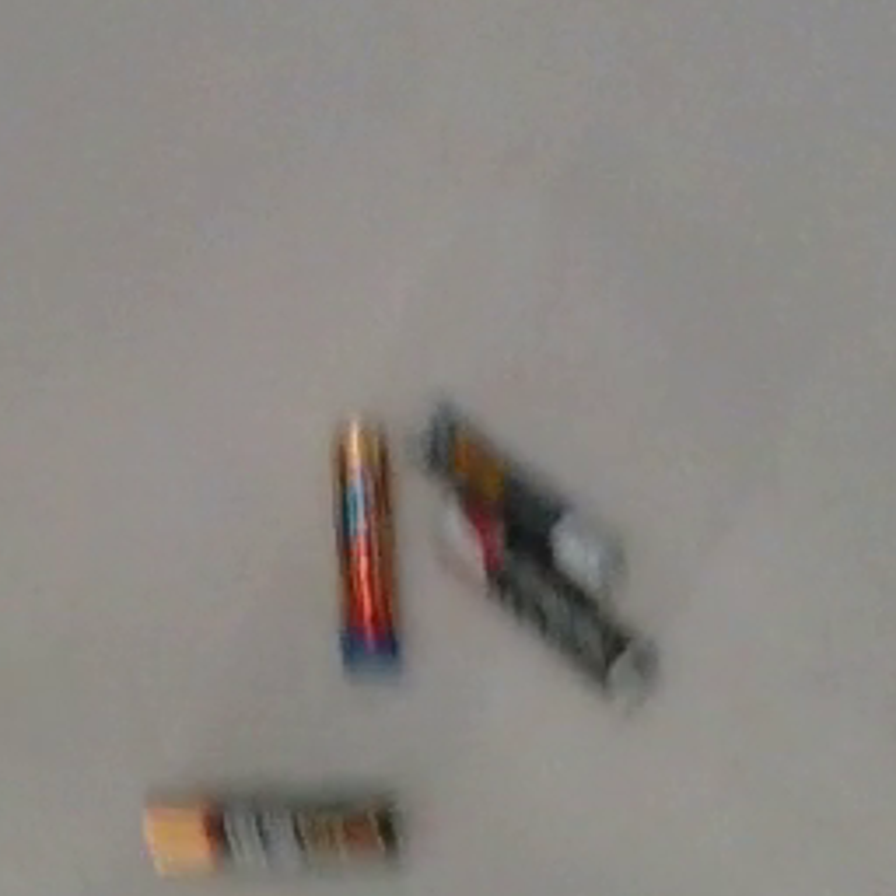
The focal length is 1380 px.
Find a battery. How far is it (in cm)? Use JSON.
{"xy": [239, 831], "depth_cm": 23.7}
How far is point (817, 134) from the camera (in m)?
0.240
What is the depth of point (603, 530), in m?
0.233
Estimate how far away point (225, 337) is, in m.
0.261
